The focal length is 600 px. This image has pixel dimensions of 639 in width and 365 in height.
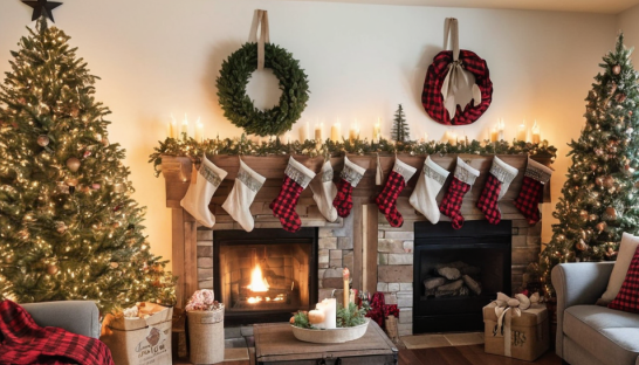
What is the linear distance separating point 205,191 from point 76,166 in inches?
32.6

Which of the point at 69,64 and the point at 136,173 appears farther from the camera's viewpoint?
the point at 136,173

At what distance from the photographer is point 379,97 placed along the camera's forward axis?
181 inches

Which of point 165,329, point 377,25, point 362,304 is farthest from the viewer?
point 377,25

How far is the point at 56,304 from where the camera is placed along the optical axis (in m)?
2.83

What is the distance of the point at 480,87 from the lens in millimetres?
4596

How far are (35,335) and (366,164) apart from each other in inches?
93.1

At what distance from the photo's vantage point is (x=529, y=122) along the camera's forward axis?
15.5 ft

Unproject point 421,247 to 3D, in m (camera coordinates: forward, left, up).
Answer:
(4.48, -0.77, -0.49)

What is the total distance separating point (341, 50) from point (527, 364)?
258 cm

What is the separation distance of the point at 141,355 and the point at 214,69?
80.6 inches

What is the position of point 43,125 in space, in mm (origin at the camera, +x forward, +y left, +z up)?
(3486, 1523, 314)

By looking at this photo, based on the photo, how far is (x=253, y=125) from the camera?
4384 millimetres

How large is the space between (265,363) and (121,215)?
4.91ft

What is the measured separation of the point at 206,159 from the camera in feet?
13.2

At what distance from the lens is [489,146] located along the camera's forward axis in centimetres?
431

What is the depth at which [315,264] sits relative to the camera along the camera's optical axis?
4439 mm

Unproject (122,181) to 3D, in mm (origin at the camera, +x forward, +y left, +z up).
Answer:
(3735, 1180, 3)

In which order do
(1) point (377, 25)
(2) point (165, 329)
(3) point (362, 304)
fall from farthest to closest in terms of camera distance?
(1) point (377, 25), (2) point (165, 329), (3) point (362, 304)

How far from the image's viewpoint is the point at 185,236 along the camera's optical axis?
4253 mm

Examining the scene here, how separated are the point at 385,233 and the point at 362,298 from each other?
566 millimetres

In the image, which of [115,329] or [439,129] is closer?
[115,329]

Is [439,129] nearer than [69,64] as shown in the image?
No
